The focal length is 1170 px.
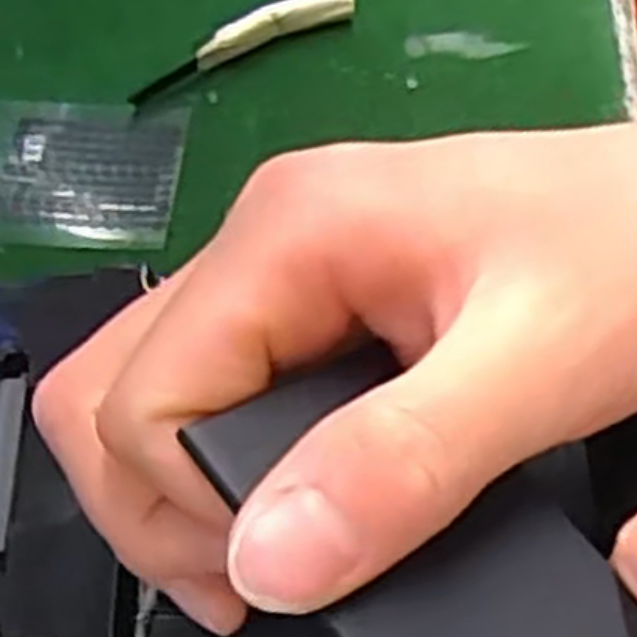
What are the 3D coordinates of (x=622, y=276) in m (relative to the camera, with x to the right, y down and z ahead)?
(0.044, -0.006, 0.174)

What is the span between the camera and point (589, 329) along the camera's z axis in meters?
0.169

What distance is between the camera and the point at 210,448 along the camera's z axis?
0.559ft

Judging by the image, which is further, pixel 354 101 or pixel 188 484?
pixel 354 101

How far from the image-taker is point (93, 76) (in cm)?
41.4

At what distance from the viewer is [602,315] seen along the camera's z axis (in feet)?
0.559

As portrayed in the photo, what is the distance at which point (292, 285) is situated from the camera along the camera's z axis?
0.566 ft

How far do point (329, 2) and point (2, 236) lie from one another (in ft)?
0.458

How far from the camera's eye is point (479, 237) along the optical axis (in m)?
0.175

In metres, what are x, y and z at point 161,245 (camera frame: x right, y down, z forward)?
(-0.050, -0.023, 0.377)

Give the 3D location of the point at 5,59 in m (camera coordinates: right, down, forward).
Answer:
(-0.111, -0.092, 0.418)

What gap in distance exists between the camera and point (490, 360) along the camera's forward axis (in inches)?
6.47

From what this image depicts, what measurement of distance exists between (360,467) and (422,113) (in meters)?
0.275

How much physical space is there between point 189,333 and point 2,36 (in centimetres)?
28.9

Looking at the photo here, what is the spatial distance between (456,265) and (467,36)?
26.5cm

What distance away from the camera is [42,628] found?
244 mm

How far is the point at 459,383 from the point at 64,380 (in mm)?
70

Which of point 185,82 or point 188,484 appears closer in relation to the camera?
point 188,484

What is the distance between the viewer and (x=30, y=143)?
39.3 centimetres
